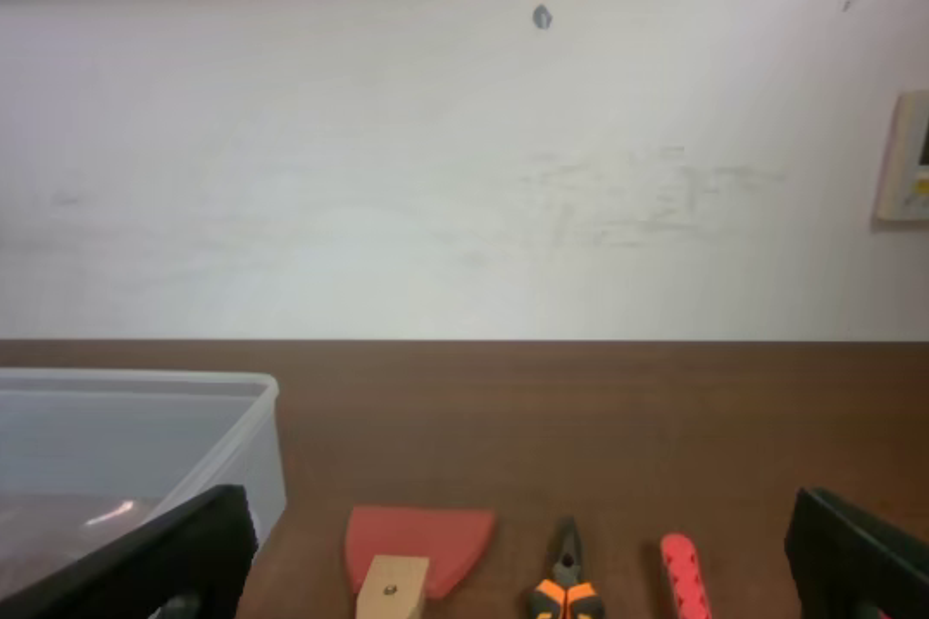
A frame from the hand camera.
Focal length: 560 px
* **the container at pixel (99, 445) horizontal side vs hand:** left
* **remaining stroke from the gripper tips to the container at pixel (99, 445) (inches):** 9.4
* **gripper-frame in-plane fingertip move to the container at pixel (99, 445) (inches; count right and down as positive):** (-11.5, 7.0)
